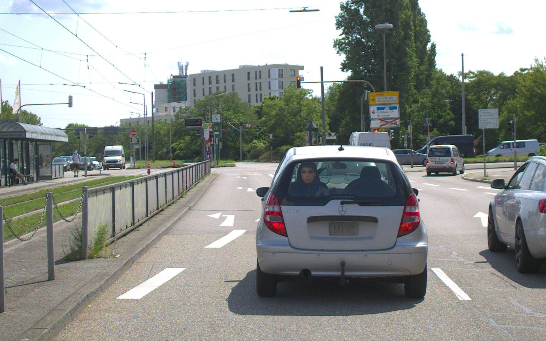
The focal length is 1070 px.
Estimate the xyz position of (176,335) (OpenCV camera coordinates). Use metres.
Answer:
(-0.80, 1.37, 8.94)

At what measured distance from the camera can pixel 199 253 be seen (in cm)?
1611

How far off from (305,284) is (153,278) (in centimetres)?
295

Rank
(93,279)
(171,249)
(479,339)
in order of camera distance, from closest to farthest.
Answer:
(479,339) → (93,279) → (171,249)

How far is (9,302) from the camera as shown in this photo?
9223mm

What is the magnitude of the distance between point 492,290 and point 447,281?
91 cm

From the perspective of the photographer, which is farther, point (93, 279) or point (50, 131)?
point (50, 131)

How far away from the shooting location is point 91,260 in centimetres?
1385

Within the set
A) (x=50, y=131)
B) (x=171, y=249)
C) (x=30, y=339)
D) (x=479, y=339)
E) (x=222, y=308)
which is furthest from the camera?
(x=50, y=131)

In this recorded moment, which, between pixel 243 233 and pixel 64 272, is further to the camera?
pixel 243 233

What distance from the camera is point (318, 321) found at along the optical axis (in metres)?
9.72

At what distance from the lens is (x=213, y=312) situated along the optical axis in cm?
1017

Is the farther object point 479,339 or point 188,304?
point 188,304

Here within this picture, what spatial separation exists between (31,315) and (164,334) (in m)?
1.20

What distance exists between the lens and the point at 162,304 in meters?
10.7

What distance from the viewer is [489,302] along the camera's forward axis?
424 inches

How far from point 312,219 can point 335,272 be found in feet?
1.81

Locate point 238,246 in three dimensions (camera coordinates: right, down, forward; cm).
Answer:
(-55, 120, 1708)

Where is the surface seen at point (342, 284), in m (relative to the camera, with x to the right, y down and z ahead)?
(0.69, 1.11, 10.58)

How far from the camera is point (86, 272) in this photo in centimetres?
1264

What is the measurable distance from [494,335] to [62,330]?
3539 mm

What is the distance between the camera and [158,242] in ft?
55.7

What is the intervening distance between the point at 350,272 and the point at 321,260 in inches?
11.8
